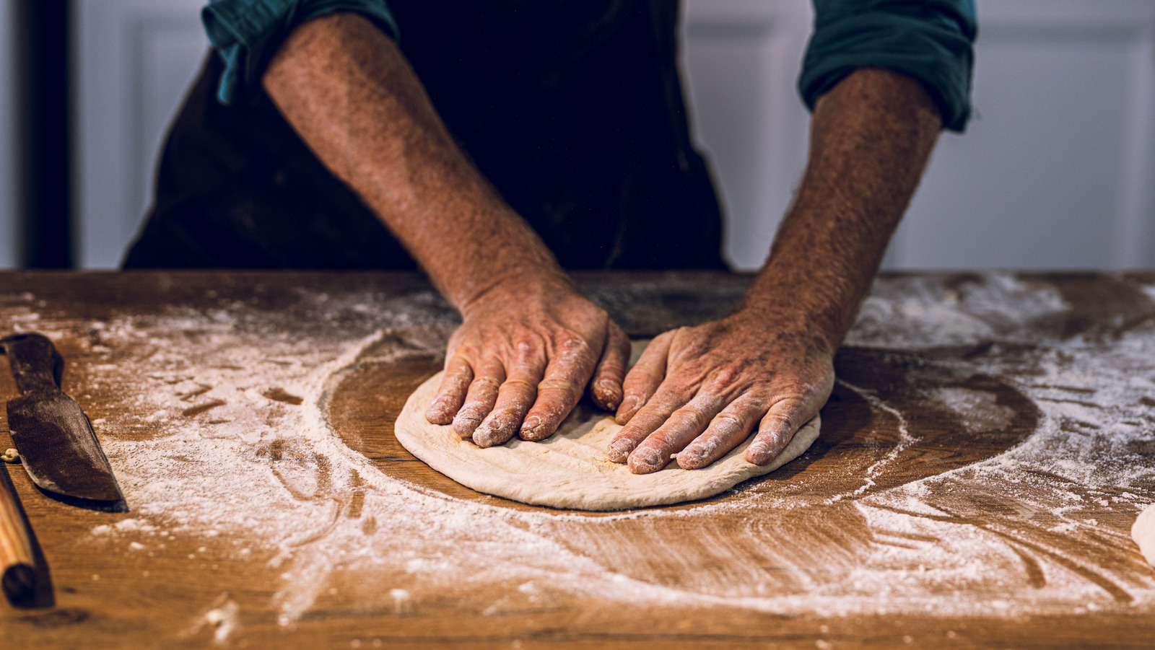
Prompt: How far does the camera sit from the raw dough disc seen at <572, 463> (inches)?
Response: Its depth is about 25.3 inches.

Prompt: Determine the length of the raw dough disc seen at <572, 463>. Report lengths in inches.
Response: About 9.4 inches.

